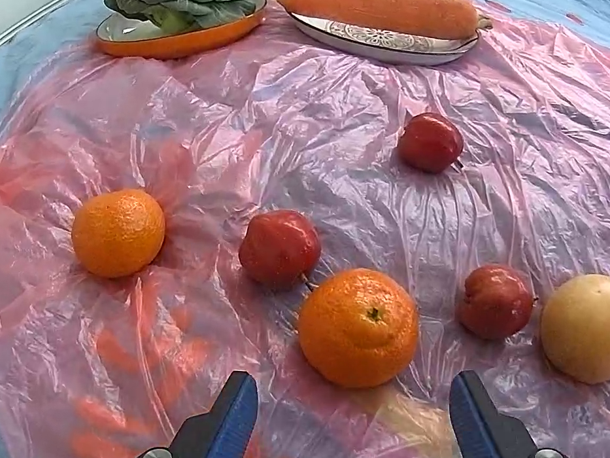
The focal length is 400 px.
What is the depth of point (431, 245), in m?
0.186
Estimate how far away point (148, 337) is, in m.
0.142
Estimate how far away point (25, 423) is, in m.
0.107
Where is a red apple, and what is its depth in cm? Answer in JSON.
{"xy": [494, 301], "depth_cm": 15.6}
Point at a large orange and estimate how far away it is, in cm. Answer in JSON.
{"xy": [358, 328], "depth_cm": 13.4}
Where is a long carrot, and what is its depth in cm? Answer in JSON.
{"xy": [386, 10], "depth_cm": 29.9}
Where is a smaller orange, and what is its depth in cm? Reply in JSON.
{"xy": [118, 232], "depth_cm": 14.8}
